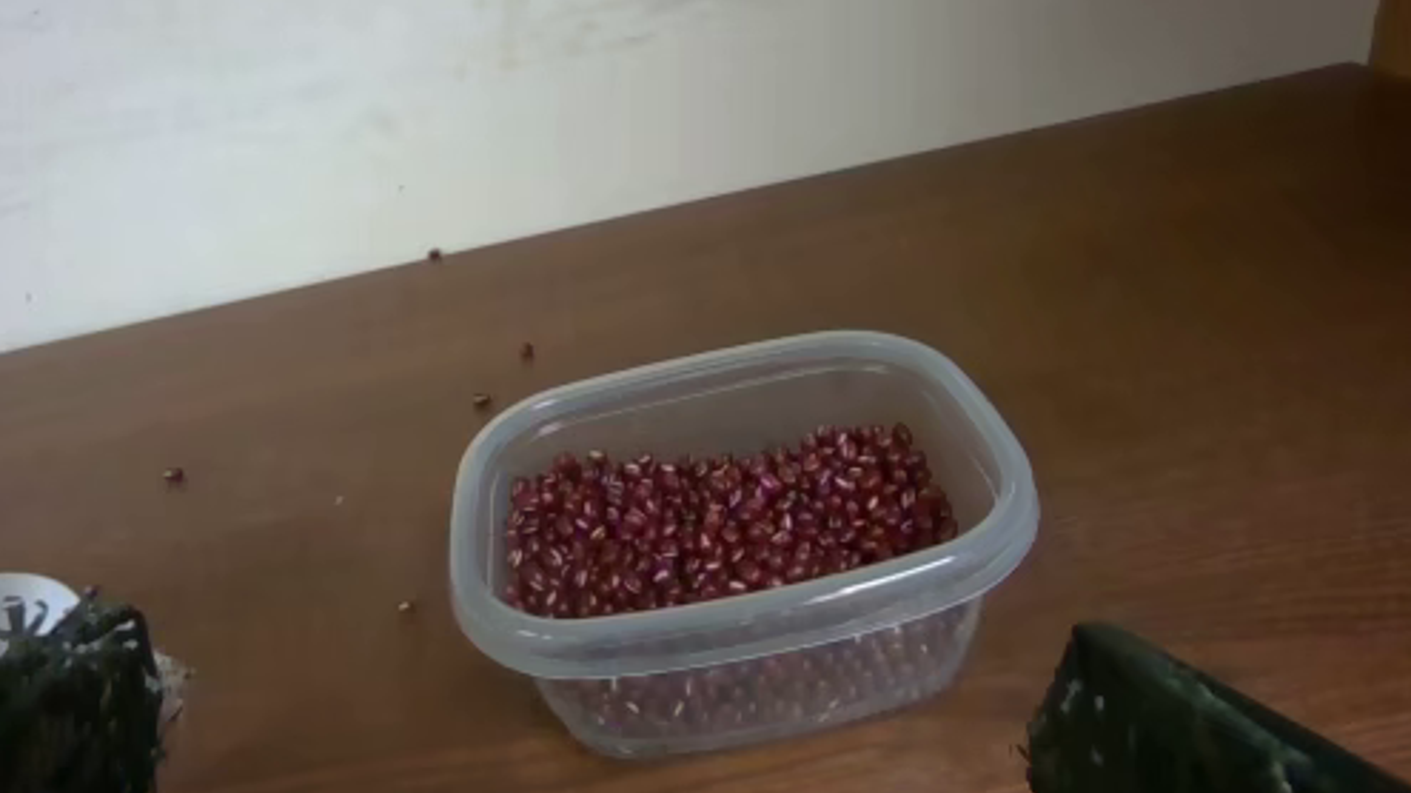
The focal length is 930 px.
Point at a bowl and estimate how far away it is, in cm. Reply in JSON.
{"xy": [796, 660], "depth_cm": 24.0}
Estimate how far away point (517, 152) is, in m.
0.605
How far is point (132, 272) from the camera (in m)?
0.617
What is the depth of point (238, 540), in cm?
40.3
